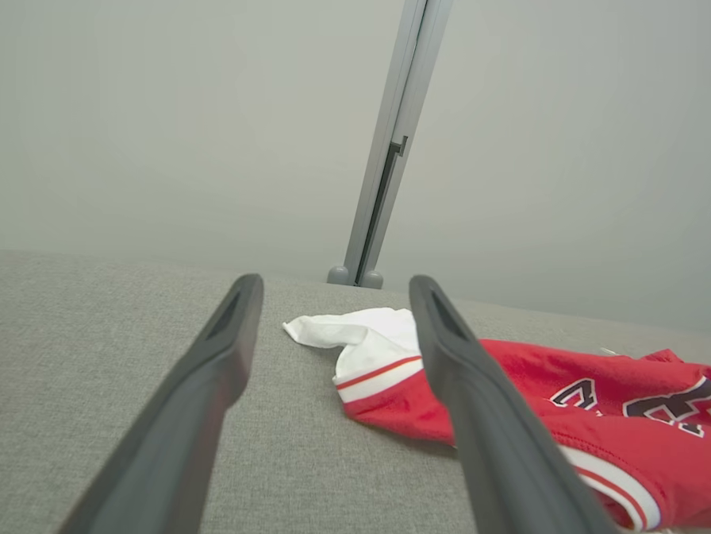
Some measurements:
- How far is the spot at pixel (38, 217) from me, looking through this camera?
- 26.0 inches
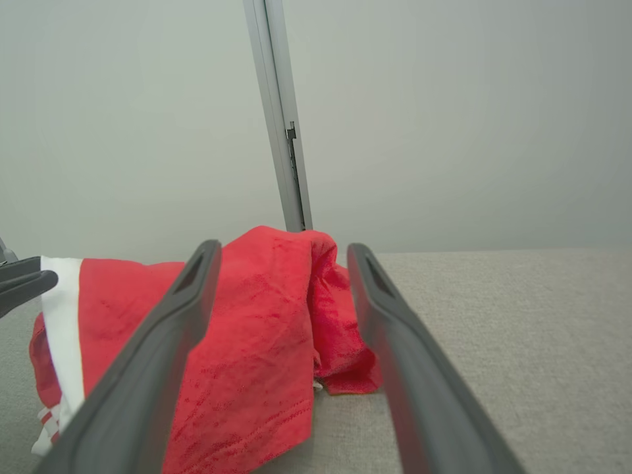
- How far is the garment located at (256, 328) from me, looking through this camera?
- 6.8 inches
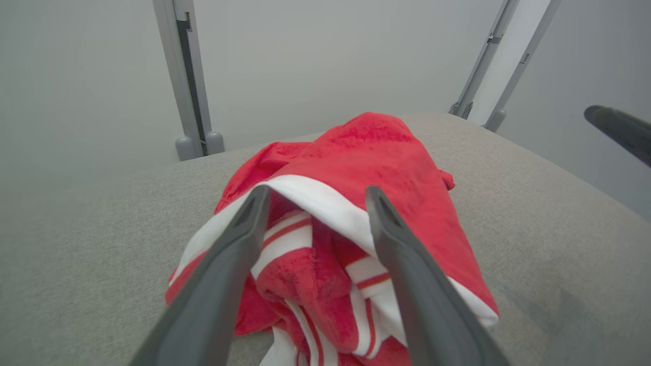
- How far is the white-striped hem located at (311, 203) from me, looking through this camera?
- 4.4 inches
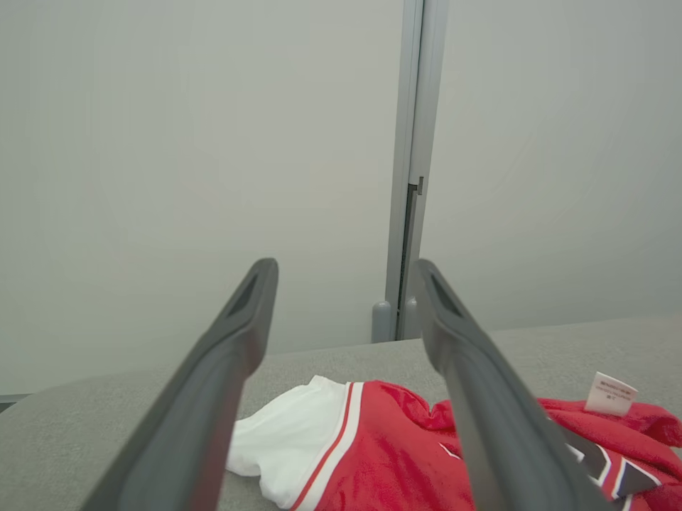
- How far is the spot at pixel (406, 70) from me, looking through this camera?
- 21.5 inches
